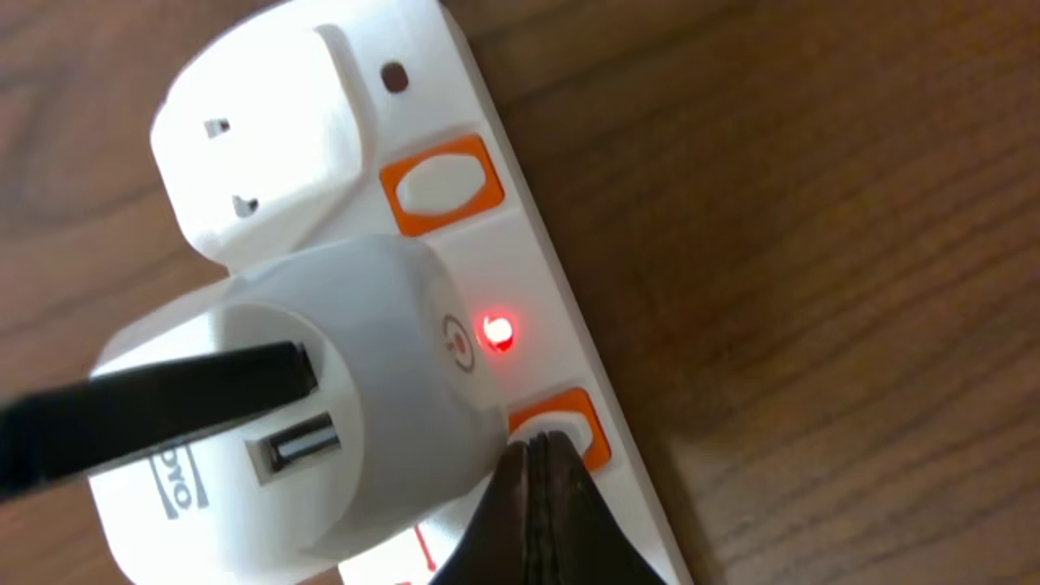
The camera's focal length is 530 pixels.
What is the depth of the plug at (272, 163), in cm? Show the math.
Physical size ≈ 4.5 cm
Endpoints: (227, 33), (300, 240)
Apparent size = sqrt((300 - 227)^2 + (240 - 33)^2) = 219 px
Depth = focal length * physical size / apparent size = 530 * 4.5 / 219 = 10.9 cm
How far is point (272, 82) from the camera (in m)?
0.10
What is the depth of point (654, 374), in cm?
11.5
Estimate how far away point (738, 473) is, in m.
0.11
